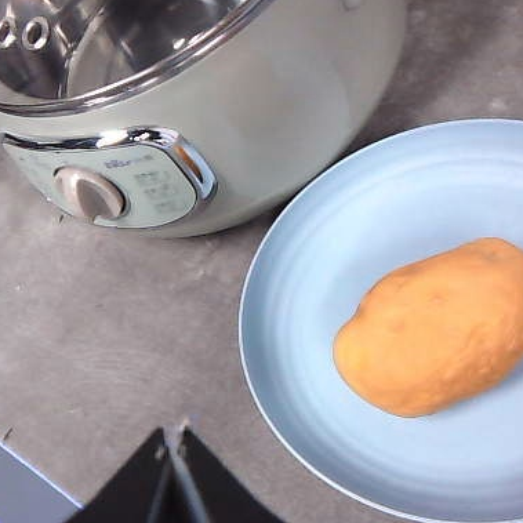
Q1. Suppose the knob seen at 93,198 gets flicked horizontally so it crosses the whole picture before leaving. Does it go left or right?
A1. right

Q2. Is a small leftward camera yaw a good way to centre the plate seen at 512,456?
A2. no

